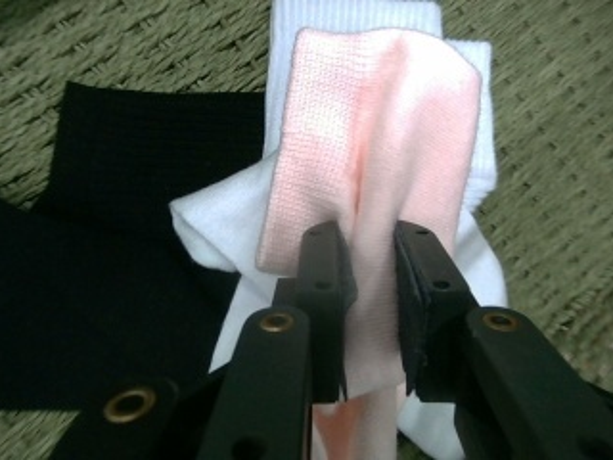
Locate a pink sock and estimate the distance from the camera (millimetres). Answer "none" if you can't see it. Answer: 380,144, 95 mm
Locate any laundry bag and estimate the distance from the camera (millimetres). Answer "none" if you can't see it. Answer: none
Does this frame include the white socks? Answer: Yes
